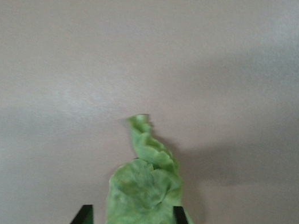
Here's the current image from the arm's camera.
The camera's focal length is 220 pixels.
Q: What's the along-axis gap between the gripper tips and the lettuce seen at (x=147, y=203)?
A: 65 mm
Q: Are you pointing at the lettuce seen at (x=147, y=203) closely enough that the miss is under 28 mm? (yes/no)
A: yes
